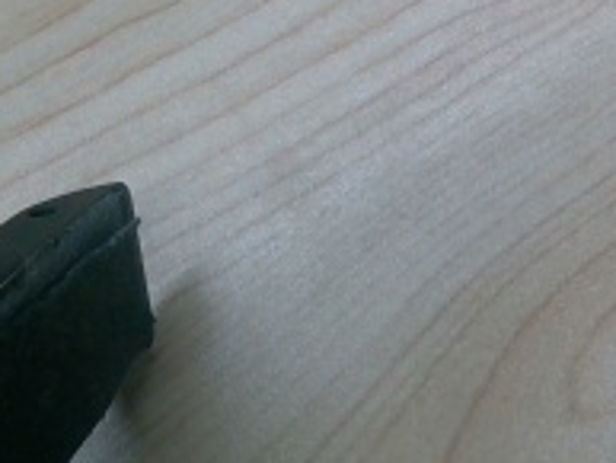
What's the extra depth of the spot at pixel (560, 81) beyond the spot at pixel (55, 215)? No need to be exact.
around 26 mm
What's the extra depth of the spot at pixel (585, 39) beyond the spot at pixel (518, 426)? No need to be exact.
around 21 mm
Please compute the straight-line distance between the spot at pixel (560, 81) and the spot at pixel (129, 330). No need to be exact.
around 74 mm
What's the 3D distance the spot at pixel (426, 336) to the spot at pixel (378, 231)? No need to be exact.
around 17 mm
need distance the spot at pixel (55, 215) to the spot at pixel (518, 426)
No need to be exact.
around 62 mm
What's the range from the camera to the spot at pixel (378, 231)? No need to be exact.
around 103 mm
